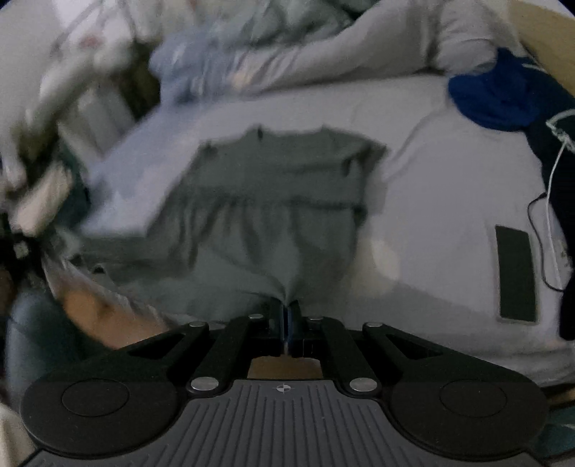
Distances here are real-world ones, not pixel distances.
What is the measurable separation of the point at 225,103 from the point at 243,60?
0.167m

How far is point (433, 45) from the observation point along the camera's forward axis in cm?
60.2

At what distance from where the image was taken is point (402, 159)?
467 mm

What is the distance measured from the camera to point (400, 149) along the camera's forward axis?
48.4cm

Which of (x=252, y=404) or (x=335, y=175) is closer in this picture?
(x=252, y=404)

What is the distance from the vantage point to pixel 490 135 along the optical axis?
0.460m

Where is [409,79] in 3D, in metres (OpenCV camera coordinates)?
(0.405, -0.514, 0.691)

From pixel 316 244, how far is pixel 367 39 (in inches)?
26.34

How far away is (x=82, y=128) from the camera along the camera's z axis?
41.90 inches

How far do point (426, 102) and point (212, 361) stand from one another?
0.766 meters

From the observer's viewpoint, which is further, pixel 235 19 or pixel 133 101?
pixel 133 101

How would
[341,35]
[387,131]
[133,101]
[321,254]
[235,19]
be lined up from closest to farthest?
1. [321,254]
2. [387,131]
3. [341,35]
4. [235,19]
5. [133,101]

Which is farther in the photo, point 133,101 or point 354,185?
point 133,101

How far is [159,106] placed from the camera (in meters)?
1.129

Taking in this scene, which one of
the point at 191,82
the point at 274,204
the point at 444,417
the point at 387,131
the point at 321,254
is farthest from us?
the point at 191,82

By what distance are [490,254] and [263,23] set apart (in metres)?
0.942

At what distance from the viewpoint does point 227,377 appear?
6.0 cm

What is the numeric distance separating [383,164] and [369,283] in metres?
0.247

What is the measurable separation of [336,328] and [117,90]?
5.451ft

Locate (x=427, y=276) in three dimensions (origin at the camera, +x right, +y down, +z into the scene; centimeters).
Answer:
(18.8, 4.7, 31.8)

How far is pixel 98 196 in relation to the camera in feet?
2.339

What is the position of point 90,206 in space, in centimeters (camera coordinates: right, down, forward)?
(-59.8, -10.7, 69.2)

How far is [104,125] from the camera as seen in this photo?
1.142 metres
